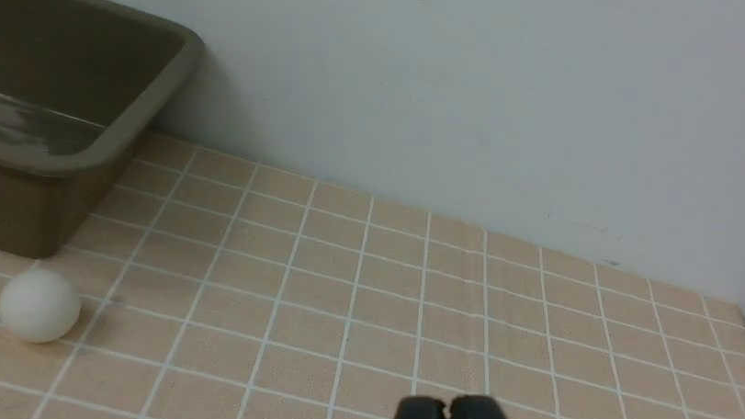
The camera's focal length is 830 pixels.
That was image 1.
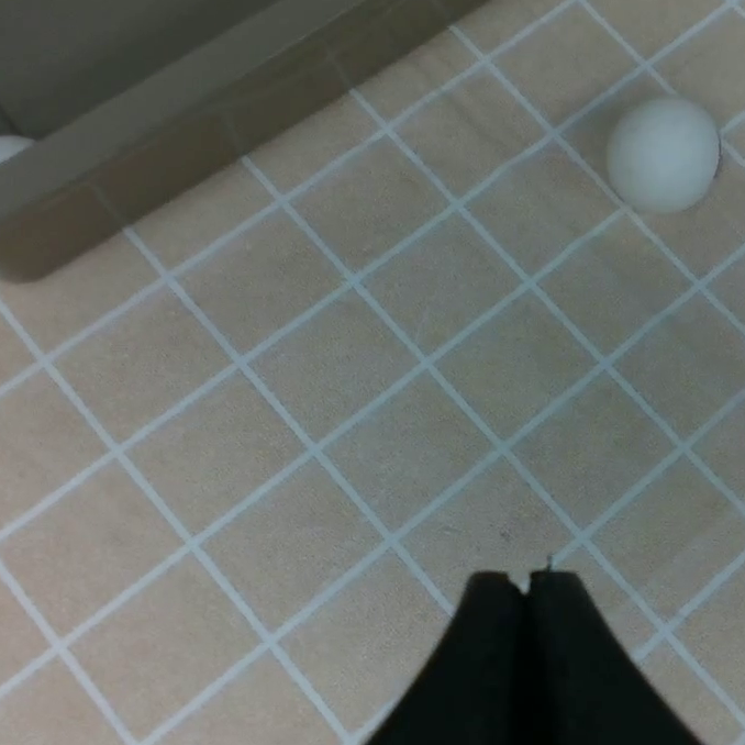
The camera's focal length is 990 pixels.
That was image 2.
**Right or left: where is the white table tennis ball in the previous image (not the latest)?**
left

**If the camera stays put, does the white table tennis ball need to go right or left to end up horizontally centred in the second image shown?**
left

